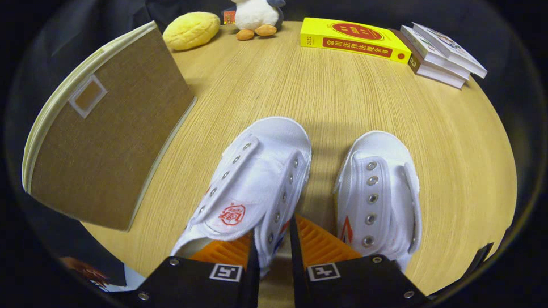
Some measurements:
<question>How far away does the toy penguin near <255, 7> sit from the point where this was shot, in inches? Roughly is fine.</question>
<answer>13in</answer>
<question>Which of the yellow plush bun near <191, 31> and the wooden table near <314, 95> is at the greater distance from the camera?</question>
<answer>the yellow plush bun</answer>
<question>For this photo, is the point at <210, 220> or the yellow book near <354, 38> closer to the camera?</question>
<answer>the point at <210, 220></answer>
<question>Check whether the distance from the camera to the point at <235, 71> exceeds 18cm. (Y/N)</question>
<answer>Y</answer>
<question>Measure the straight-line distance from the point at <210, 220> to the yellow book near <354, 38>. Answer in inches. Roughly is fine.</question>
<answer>17in</answer>
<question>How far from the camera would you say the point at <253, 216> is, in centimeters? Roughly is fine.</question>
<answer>12cm</answer>
